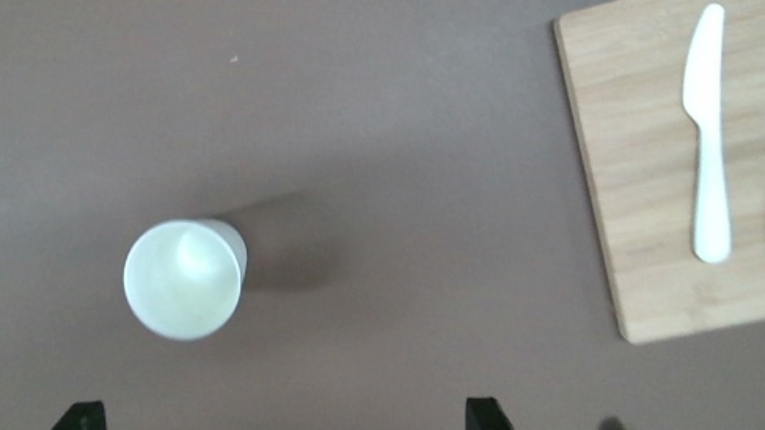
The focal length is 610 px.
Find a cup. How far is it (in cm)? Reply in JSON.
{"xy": [184, 270], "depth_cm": 43.0}
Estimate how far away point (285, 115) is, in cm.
45.2
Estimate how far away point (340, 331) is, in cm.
46.4
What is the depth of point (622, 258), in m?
0.42
